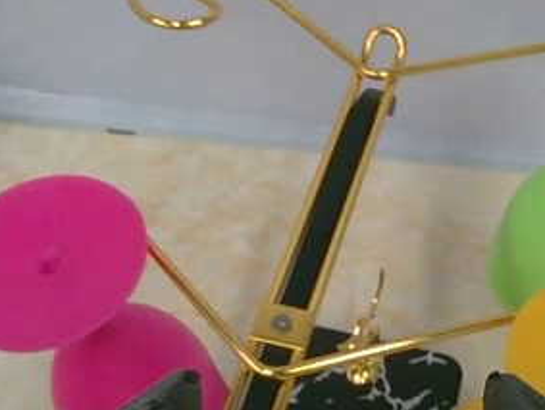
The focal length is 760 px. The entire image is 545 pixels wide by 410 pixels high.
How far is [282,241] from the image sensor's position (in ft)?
2.050

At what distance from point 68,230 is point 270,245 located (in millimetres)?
340

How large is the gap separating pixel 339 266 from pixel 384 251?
3.8cm

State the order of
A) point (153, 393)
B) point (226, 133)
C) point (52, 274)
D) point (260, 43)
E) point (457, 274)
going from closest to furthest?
point (153, 393) < point (52, 274) < point (457, 274) < point (260, 43) < point (226, 133)

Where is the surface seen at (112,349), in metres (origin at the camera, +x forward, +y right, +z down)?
(0.329, -0.068, 0.062)

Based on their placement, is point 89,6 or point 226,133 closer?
point 89,6

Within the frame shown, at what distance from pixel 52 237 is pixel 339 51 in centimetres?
14.9

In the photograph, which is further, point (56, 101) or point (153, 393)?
point (56, 101)

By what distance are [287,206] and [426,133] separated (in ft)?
0.454

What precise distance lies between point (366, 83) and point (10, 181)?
0.434m

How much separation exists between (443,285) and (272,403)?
13.93 inches

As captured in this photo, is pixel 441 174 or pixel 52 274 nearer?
pixel 52 274

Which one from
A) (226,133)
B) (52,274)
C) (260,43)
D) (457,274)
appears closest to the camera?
(52,274)

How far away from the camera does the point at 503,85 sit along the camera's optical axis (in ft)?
1.966

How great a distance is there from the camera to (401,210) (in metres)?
0.628

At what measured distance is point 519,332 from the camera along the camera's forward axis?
0.251 meters

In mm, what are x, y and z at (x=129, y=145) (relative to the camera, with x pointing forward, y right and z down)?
(701, -125, -52)

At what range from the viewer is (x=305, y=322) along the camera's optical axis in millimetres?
271

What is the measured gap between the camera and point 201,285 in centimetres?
60.9

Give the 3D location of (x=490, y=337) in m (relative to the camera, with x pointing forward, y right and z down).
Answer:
(0.553, 0.165, 0.100)

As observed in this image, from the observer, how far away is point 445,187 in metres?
0.637

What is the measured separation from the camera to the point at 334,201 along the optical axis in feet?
0.999

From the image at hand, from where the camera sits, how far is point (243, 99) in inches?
26.91
